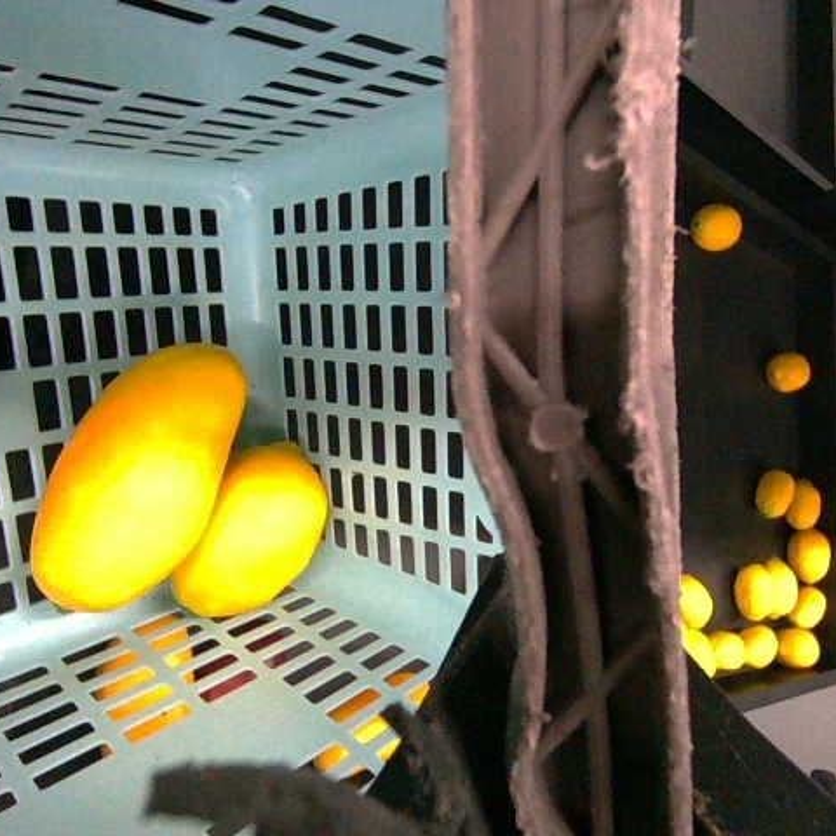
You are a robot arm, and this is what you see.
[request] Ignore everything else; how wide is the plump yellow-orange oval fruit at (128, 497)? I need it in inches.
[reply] 2.1
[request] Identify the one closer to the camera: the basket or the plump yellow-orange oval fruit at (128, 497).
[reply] plump yellow-orange oval fruit
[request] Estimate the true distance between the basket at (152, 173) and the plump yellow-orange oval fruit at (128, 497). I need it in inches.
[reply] 5.5
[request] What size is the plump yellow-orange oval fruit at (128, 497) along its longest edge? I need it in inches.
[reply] 4.1
